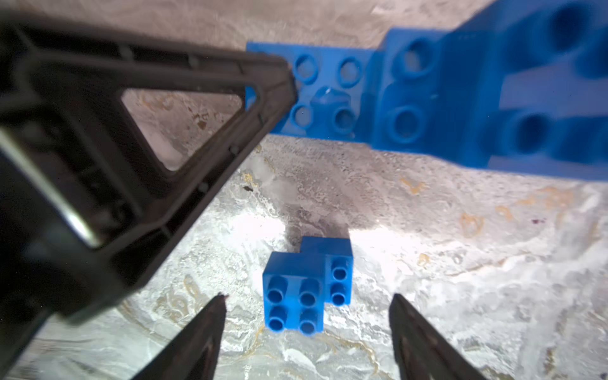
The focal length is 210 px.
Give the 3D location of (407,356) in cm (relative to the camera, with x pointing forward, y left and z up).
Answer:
(8.5, -4.1, -6.4)

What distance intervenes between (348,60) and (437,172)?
8.4 centimetres

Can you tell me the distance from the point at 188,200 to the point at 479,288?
6.96 inches

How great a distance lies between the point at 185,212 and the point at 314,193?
8.2 centimetres

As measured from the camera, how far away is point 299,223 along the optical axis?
0.460 feet

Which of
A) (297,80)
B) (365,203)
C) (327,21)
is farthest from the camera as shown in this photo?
(365,203)

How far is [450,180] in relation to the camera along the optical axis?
0.124 meters

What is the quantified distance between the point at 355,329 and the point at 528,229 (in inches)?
4.92

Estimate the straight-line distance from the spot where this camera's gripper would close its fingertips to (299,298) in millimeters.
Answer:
10

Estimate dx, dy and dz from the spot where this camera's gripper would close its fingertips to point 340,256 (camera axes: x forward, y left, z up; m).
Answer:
(0.028, -0.020, 0.012)

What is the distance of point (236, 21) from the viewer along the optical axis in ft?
0.373

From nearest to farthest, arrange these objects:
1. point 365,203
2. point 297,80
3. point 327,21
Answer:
point 297,80, point 327,21, point 365,203

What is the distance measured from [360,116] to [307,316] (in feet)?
0.301

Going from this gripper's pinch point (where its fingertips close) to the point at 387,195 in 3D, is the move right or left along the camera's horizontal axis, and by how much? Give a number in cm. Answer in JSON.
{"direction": "right", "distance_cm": 5.0}

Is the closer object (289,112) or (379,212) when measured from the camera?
(289,112)

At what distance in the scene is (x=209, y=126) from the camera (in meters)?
0.130

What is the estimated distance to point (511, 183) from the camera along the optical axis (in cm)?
12.1

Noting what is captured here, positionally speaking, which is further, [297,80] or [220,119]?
[220,119]

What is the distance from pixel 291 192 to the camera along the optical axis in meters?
0.135

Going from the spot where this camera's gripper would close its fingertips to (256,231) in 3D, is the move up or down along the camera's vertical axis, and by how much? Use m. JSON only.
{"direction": "up", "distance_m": 0.022}

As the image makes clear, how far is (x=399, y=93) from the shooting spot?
0.061 m

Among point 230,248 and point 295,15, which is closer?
point 295,15

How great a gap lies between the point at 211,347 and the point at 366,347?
12.5 cm

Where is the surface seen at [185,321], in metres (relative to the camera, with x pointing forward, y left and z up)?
(0.173, 0.096, -0.102)

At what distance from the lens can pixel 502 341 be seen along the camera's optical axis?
5.81 inches

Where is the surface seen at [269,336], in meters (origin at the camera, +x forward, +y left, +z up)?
(0.168, 0.028, -0.111)

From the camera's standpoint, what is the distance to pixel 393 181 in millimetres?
127
